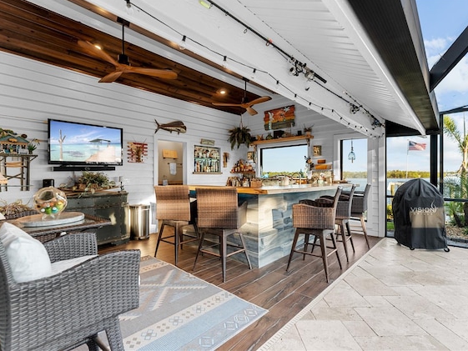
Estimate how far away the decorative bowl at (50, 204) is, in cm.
200.2
